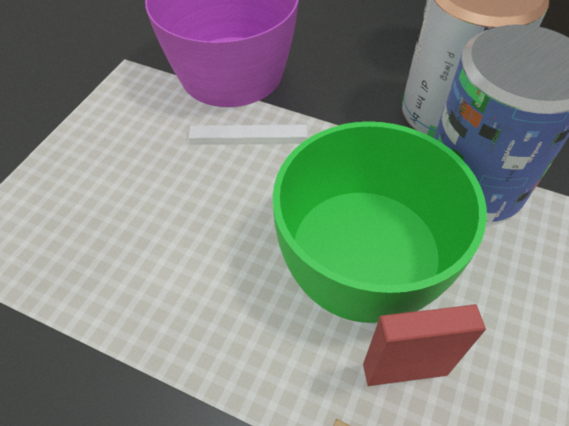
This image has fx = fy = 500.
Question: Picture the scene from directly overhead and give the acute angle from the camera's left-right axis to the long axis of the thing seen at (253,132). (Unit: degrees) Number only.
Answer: 0

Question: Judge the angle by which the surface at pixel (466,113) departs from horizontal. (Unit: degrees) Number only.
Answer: 90

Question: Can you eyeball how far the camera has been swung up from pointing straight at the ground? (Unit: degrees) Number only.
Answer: 35

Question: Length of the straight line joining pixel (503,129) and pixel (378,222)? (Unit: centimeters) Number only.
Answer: 10

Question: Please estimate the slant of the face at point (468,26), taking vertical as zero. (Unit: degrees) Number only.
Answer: 2

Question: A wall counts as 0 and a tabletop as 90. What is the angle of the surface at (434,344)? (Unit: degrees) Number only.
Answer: 0

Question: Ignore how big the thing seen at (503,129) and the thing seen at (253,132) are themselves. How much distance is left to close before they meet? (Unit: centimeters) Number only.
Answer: 9

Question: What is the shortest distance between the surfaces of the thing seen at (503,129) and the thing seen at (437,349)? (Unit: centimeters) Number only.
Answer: 10

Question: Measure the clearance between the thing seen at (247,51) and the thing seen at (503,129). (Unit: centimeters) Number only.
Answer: 13

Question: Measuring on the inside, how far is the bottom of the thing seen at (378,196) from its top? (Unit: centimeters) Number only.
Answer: 6

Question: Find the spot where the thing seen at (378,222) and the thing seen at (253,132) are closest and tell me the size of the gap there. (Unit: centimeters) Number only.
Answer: 5

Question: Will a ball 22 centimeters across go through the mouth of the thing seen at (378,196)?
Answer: no

